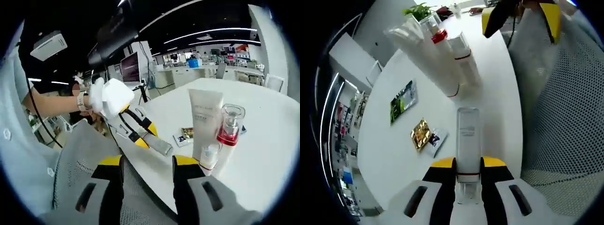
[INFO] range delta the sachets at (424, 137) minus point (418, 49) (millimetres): 120
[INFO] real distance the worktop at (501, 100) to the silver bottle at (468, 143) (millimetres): 114
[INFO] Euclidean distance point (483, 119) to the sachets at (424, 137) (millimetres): 133
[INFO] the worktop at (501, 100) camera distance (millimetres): 180
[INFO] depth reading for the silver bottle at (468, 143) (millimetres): 109
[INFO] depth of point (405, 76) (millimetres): 361
